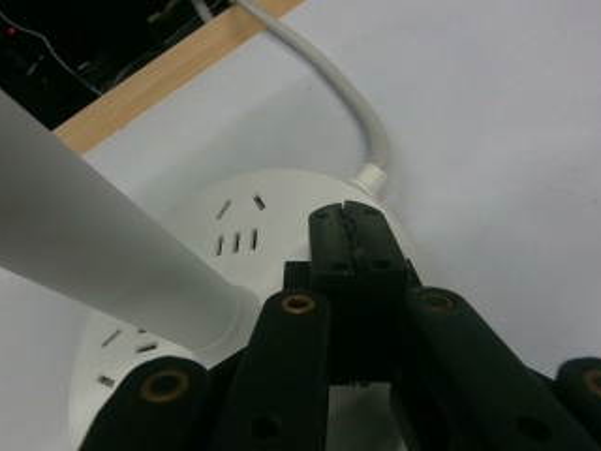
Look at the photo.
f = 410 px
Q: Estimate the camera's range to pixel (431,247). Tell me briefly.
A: Roughly 14.1 cm from the viewpoint.
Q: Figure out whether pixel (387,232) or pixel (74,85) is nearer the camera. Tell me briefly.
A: Pixel (387,232), it seems.
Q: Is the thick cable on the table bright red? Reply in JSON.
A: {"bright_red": false, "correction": "The thick cable is a pale grey or off-white."}
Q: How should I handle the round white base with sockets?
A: Keep it dry and don't poke the gripper or anything metal into its slots.
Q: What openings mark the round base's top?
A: Groups of narrow socket slots
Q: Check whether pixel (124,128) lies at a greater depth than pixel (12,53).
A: Nope
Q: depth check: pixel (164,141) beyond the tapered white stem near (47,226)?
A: Yep
